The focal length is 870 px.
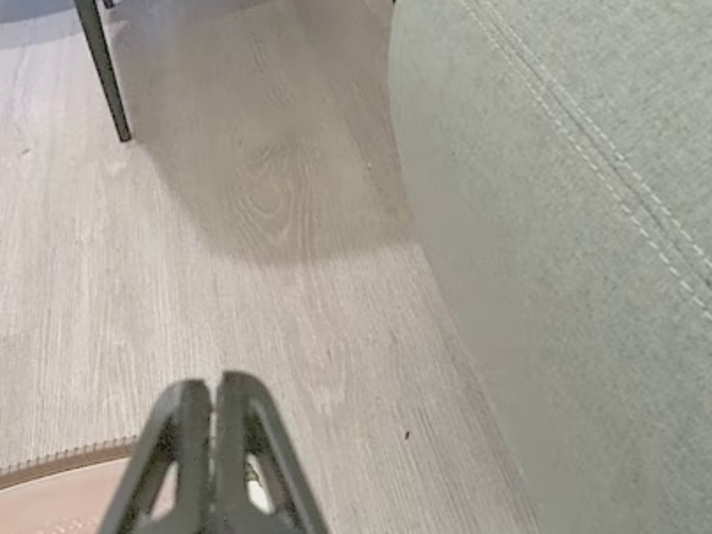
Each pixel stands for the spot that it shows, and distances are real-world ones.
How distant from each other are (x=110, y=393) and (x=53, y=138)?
52.2 cm

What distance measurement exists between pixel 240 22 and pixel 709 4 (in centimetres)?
99.8

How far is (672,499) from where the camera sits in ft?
0.974

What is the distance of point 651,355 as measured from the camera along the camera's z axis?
0.306 meters

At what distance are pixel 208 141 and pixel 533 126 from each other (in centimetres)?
70.9

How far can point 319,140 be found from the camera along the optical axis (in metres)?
0.986

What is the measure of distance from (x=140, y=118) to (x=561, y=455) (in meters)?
0.869

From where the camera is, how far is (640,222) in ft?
1.046

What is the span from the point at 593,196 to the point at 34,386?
2.010ft

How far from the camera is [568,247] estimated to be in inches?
13.86

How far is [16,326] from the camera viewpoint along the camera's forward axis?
0.862 meters

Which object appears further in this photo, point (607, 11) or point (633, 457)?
point (607, 11)

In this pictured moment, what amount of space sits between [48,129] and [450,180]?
2.825ft

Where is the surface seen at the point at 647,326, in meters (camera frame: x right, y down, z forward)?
(0.095, 0.020, 0.308)

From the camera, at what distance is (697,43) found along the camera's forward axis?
0.342 meters

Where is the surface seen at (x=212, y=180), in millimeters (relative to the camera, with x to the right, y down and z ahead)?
(-164, -99, 977)

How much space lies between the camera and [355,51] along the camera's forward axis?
1.119 metres

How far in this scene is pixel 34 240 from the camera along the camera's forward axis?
3.187 ft

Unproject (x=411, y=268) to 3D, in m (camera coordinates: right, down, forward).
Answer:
(0.047, 0.001, 0.795)
